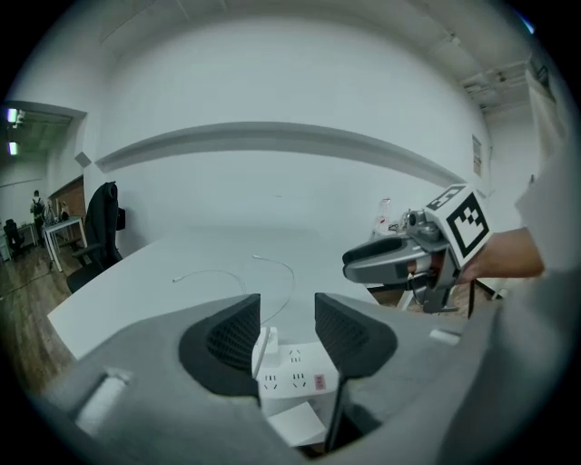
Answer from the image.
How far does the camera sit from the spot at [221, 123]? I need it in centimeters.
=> Approximately 71.0 cm.
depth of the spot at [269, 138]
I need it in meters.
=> Roughly 0.902 m from the viewpoint.
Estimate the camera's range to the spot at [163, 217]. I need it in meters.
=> I'd estimate 1.021 m.
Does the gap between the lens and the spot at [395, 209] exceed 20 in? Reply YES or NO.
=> YES
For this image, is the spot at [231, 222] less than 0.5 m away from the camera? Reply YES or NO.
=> NO
